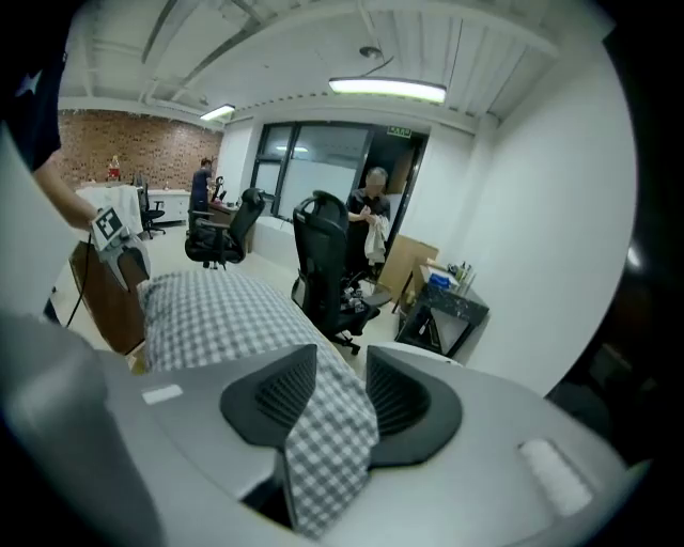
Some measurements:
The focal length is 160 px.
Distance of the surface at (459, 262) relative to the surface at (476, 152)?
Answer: 141 cm
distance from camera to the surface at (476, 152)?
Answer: 138 cm
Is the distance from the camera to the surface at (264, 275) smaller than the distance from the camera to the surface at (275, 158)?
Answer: yes
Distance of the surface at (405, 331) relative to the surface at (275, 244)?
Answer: 222 cm
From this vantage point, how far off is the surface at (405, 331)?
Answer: 112 cm
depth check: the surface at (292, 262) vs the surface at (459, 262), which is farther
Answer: the surface at (292, 262)
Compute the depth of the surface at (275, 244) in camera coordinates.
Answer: 244 cm
